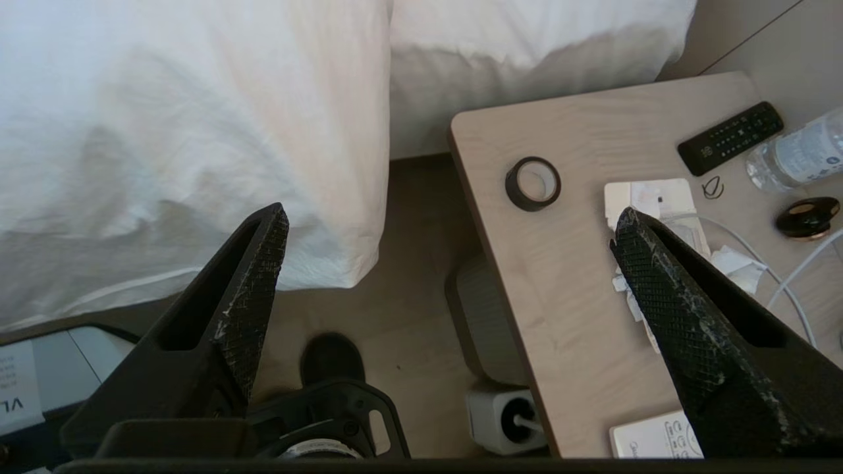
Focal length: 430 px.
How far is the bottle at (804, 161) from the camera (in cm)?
47.1
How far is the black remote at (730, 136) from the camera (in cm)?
54.1
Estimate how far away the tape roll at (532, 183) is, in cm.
45.5
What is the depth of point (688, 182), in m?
0.529
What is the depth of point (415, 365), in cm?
90.5
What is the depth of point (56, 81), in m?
0.262
